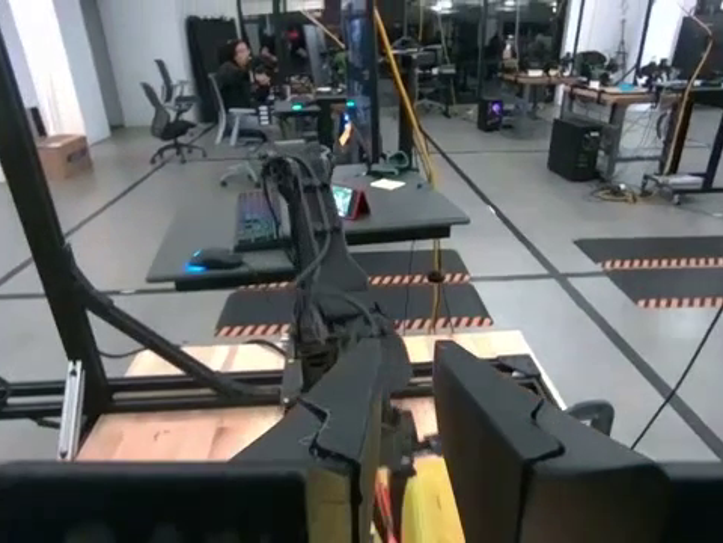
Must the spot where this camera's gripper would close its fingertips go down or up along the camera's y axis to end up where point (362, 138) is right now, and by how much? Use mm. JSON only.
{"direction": "up", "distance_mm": 390}

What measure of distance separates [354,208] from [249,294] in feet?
6.084

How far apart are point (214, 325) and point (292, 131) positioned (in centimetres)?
203.3

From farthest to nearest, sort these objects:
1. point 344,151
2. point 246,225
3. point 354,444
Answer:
point 344,151 > point 246,225 > point 354,444

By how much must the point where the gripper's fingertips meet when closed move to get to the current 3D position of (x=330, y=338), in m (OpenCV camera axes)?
(-0.044, 0.053, 0.412)

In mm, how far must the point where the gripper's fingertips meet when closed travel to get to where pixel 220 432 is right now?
732

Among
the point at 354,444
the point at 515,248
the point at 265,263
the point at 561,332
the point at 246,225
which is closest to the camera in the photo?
the point at 354,444

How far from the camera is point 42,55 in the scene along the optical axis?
5.346 m

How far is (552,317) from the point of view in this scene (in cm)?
265.2

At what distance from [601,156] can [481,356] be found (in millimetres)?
4756

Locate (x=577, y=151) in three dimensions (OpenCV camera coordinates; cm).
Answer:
(219.2, -121.3, 491.4)

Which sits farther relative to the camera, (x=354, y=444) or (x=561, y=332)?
(x=561, y=332)

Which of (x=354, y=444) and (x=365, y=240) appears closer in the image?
(x=354, y=444)

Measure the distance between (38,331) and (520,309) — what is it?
263.6 cm

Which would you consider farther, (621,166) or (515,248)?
(621,166)

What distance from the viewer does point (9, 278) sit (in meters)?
3.204

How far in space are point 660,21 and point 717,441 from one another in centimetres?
479.7

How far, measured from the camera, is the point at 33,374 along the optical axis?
7.416 feet

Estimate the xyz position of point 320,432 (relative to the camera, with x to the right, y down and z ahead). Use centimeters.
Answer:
(-0.6, 2.1, 6.5)

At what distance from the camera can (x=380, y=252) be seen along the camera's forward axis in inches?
131.25

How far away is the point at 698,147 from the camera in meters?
4.864

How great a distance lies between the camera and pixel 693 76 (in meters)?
4.094

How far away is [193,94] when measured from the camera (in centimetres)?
602.6

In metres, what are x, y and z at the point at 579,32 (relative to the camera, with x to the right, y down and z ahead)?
(2.598, -2.847, 5.765)

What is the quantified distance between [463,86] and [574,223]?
333.1cm

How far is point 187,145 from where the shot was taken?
574.1 centimetres

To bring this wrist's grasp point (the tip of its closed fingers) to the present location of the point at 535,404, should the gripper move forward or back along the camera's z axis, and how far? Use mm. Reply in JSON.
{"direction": "back", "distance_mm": 35}
